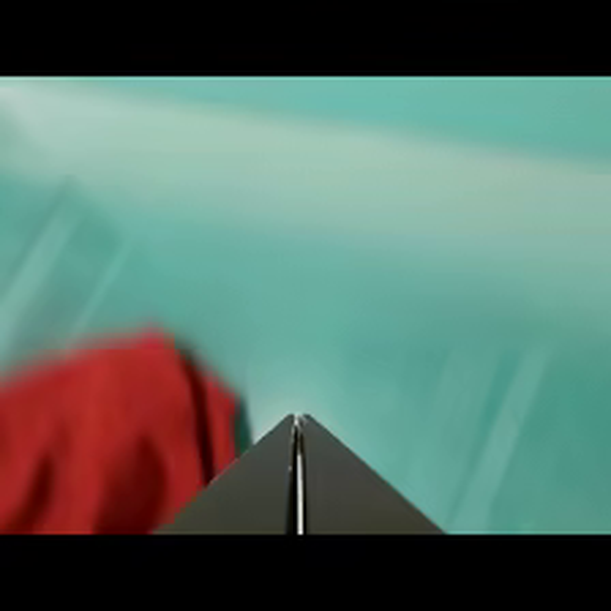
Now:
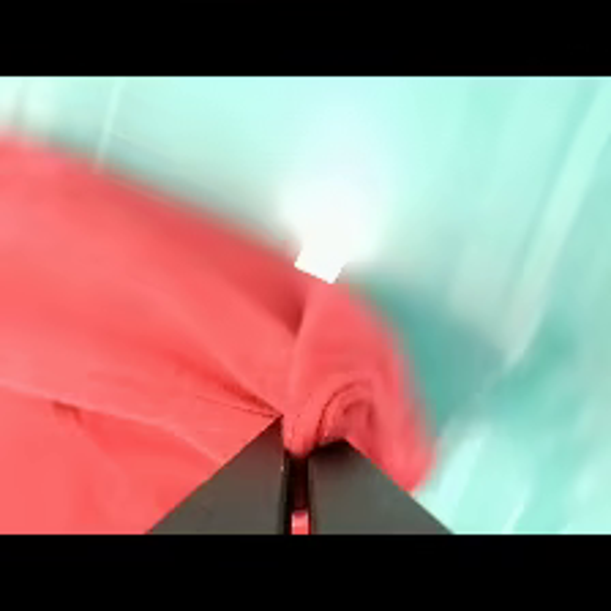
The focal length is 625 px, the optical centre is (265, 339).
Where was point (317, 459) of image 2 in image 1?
on the gripper
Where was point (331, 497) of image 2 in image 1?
on the gripper
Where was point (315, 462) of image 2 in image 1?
on the gripper
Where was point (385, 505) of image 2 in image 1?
on the gripper
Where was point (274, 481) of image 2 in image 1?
on the gripper
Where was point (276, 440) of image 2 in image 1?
on the gripper
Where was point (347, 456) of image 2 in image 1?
on the gripper
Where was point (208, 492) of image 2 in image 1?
on the gripper
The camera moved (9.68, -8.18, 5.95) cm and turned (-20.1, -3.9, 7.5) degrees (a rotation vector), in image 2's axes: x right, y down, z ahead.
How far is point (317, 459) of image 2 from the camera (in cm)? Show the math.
Match in image 1: it moves with the camera, so can't triangulate
Depth by eye ≈ 13.5 cm
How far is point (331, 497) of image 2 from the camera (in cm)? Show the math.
Match in image 1: it moves with the camera, so can't triangulate
Depth by eye ≈ 11.6 cm
